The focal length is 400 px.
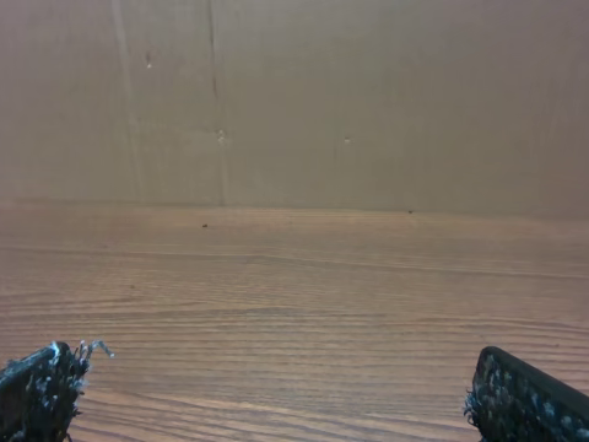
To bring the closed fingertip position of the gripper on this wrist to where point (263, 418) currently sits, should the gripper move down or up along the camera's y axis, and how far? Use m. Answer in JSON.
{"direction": "down", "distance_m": 0.112}

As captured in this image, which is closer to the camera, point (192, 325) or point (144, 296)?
point (192, 325)

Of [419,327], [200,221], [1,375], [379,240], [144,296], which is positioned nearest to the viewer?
[1,375]

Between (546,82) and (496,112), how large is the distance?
69 millimetres

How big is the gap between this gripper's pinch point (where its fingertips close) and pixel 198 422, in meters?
0.237

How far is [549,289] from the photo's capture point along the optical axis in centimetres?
43.9

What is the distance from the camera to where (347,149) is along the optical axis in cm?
59.8

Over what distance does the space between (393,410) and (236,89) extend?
464mm

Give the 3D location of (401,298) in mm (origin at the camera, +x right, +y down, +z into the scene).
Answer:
(113, 82, 424)

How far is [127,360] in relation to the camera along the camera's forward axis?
34.6 centimetres

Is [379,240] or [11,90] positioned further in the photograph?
[11,90]

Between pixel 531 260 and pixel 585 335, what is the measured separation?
13.4cm

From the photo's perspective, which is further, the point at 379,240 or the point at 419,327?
the point at 379,240

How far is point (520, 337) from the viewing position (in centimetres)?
37.1

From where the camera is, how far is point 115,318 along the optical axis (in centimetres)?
39.6

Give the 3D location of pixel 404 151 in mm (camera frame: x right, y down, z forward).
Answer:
(162, -102, 592)

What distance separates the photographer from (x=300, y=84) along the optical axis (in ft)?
1.860

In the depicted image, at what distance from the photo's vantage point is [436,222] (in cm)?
59.2

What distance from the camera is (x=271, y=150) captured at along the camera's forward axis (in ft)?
2.003

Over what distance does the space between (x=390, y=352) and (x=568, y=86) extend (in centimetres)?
44.5

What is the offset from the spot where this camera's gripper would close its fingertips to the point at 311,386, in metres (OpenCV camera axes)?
(0.016, 0.099, 0.226)

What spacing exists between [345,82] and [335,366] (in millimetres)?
388

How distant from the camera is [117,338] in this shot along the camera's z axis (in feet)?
1.220

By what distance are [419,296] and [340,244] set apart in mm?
135

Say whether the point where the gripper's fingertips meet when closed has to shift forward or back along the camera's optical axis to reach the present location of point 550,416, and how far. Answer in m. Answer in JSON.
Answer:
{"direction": "back", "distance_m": 0.023}

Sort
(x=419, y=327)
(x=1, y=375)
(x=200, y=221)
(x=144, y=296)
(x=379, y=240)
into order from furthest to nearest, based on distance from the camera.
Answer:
(x=200, y=221)
(x=379, y=240)
(x=144, y=296)
(x=419, y=327)
(x=1, y=375)

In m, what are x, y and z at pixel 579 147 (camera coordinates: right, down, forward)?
(0.401, -0.103, 0.567)
